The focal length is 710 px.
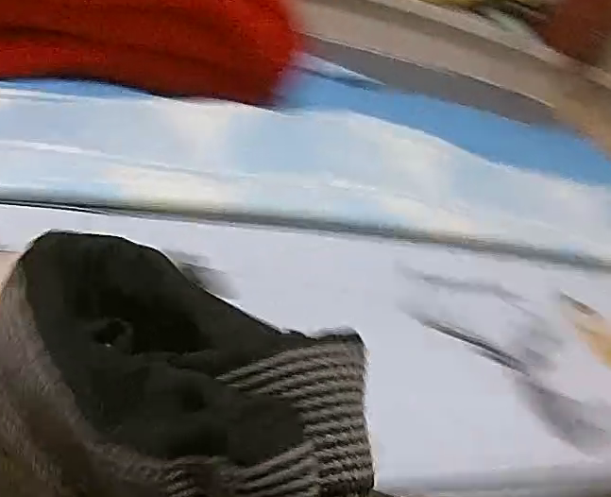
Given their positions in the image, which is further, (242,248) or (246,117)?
(246,117)

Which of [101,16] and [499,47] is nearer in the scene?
[101,16]

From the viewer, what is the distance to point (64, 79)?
834 mm

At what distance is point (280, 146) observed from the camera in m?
0.839

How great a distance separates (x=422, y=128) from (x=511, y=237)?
12.42 inches

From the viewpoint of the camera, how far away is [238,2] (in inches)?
32.48

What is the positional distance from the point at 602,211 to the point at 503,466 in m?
0.699

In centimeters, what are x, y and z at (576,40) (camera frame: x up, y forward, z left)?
(52.1, 155.1, -63.7)

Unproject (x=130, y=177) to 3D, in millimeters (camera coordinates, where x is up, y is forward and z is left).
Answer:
(74, 678, 170)

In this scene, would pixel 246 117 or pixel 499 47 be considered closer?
pixel 246 117

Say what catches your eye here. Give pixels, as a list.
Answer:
- pants [77,441]

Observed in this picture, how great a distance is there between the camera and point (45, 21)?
2.558 ft

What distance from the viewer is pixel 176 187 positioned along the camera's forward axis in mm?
685

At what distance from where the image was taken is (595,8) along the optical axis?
1.513 metres

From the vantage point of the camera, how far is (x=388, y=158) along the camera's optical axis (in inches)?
35.75

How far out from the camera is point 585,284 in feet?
2.648

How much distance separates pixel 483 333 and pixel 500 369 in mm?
52

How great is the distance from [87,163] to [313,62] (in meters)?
0.547
